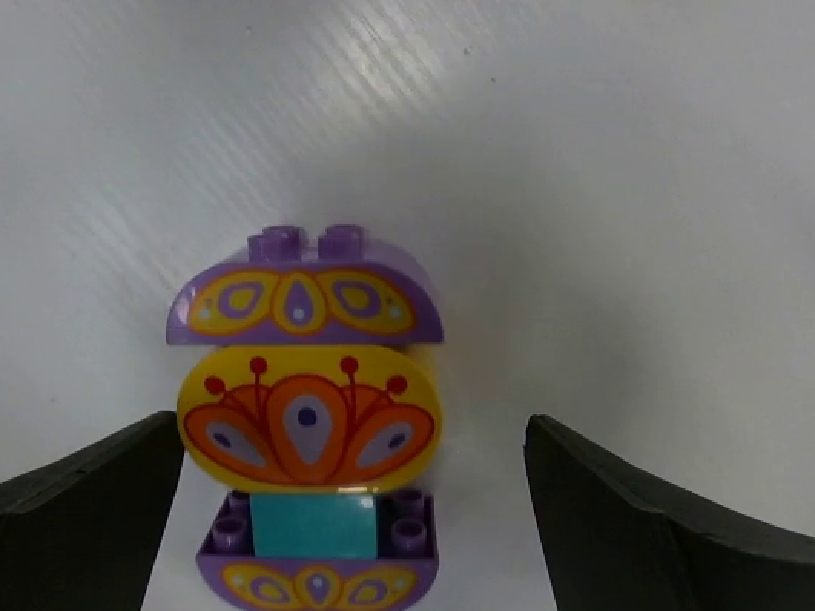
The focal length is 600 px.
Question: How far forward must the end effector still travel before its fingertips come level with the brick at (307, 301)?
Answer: around 11 mm

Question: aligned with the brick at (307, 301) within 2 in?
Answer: yep

